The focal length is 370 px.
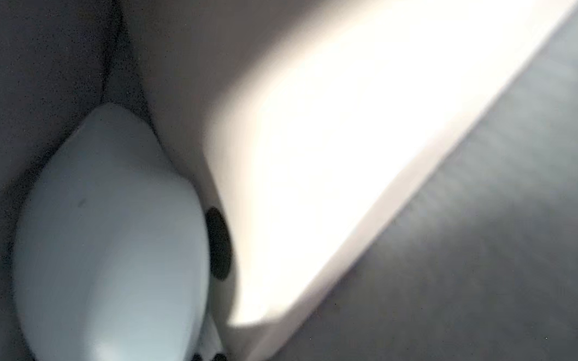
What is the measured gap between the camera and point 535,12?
0.159ft

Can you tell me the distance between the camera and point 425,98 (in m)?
0.052

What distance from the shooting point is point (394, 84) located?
53mm

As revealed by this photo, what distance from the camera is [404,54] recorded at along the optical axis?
2.02 inches

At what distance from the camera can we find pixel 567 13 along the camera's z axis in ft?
0.161

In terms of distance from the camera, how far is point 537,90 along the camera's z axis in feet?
0.165

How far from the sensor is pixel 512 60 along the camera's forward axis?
0.165 ft

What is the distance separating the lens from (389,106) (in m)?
0.054

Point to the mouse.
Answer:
(113, 269)
